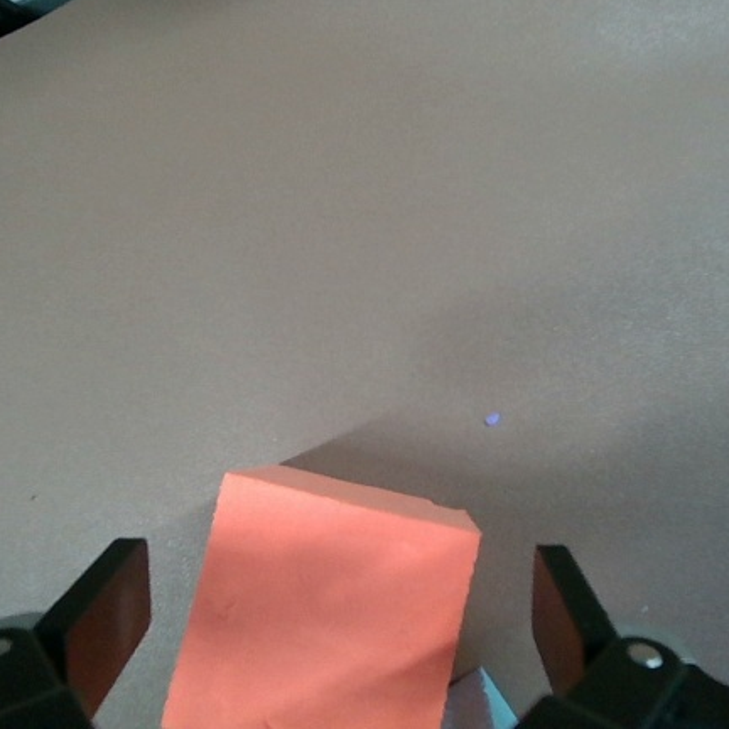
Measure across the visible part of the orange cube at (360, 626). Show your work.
Actual span: about 6.1 cm
Endpoints: (196, 591), (457, 647)
Span in the image = sqrt((457 - 196)^2 + (647 - 591)^2) = 267 px
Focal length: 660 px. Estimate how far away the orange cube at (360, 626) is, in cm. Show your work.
Depth = focal length * actual span / span in the image = 660 * 6.1 / 267 = 15.1 cm
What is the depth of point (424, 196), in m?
0.225
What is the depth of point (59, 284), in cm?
22.9
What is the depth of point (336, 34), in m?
0.238
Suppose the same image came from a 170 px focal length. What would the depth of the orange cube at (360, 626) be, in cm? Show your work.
Depth = focal length * actual span / span in the image = 170 * 6.1 / 267 = 3.9 cm
